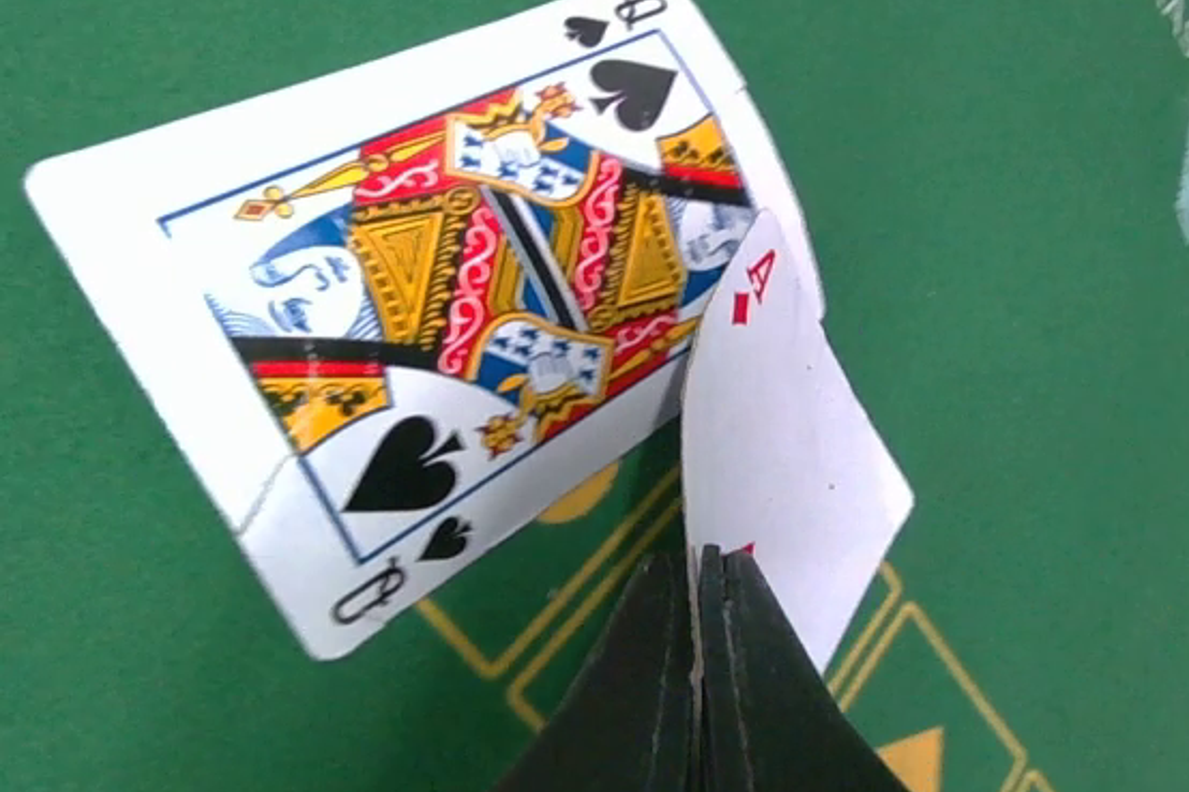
Roughly how long would you say the card deck near (x=402, y=288) is?
Answer: 88 mm
The card deck near (x=402, y=288) width?
Answer: 58 mm
what depth is the card deck near (x=402, y=288) at
Answer: 96 mm
